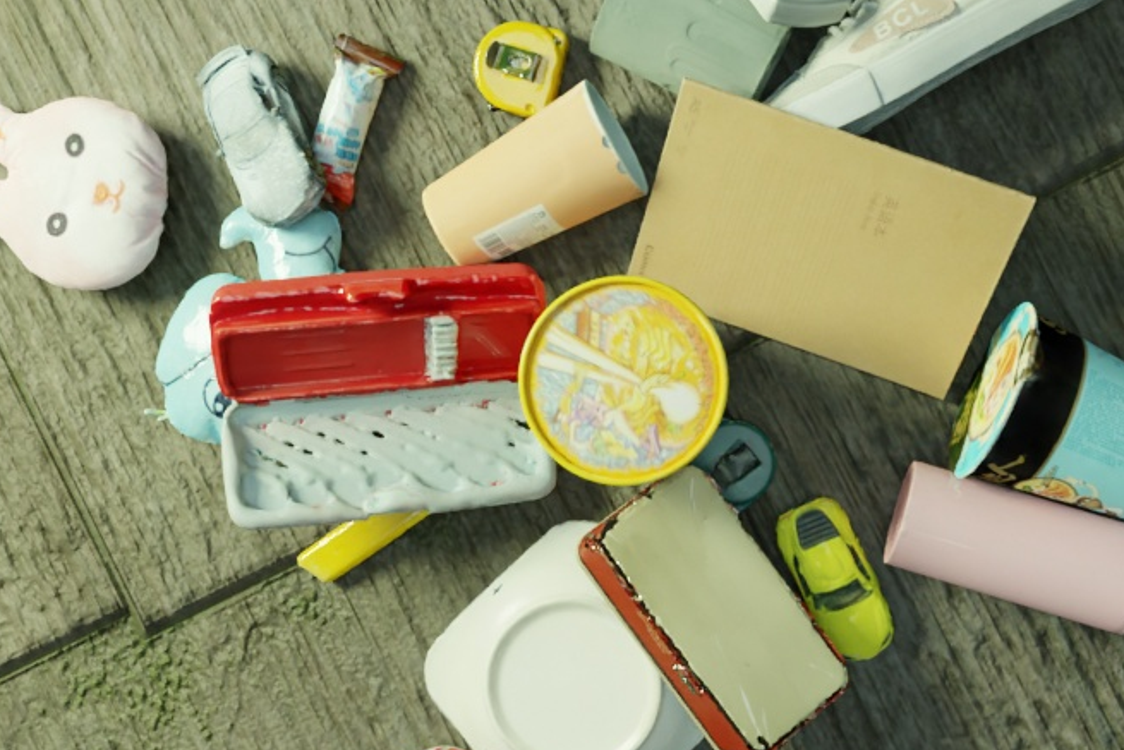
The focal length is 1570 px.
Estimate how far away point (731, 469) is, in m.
0.965
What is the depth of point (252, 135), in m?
0.962
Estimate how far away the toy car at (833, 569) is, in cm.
97.0
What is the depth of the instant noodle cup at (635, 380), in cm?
93.6
